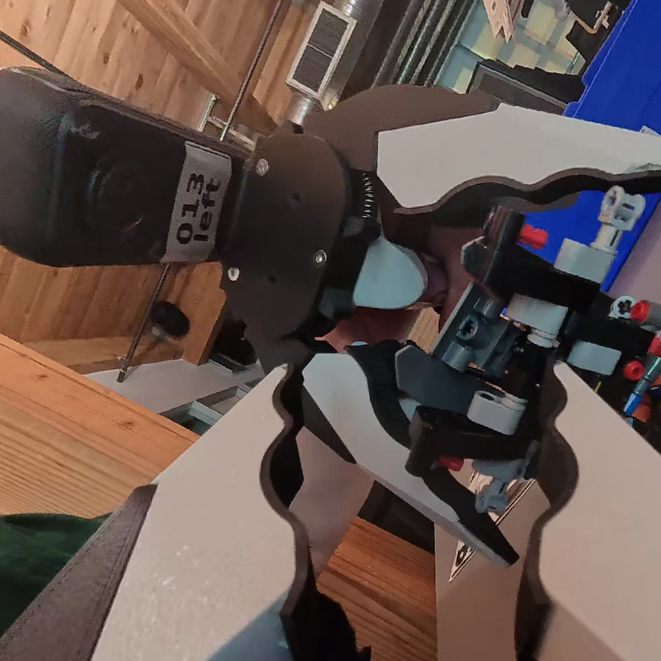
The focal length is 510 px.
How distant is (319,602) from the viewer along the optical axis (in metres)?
0.400

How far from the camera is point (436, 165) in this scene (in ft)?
0.544

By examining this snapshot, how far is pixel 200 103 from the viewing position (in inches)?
195.52

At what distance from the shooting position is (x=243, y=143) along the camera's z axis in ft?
16.850

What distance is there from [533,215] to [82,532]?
0.437 meters

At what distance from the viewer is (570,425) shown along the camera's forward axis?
96mm

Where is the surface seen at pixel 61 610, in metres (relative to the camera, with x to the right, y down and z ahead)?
(-0.035, 0.038, 0.070)

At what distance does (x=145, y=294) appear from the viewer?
5500 millimetres

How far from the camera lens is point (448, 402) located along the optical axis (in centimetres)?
15.5

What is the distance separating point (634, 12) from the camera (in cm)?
42.7

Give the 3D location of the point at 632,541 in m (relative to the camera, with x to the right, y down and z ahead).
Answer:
(0.046, 0.032, 0.068)

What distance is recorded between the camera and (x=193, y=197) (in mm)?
193

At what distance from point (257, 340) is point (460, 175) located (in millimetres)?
100

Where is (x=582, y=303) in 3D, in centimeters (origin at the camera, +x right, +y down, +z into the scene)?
(7.2, -0.7, 13.9)
